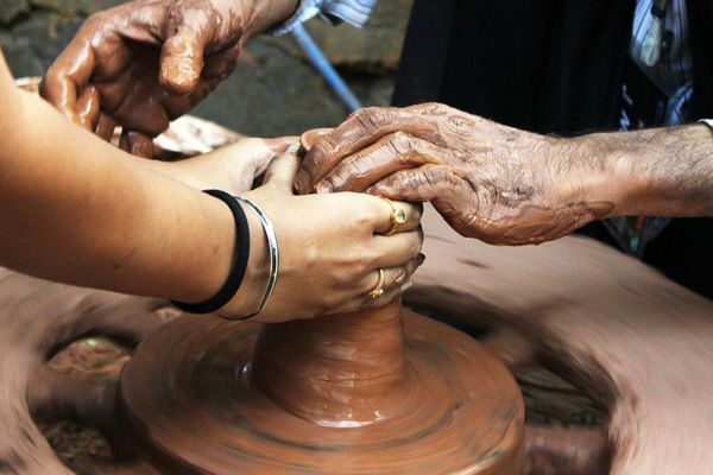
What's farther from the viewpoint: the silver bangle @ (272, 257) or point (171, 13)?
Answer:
point (171, 13)
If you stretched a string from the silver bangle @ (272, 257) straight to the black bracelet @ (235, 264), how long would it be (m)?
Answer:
0.022 m
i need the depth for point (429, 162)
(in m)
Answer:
0.930 m
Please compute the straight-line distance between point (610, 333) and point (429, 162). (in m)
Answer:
0.202 m
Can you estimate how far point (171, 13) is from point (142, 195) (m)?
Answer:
0.298 m
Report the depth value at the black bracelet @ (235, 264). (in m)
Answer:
0.814 m
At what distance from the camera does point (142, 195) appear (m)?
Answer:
0.775 m
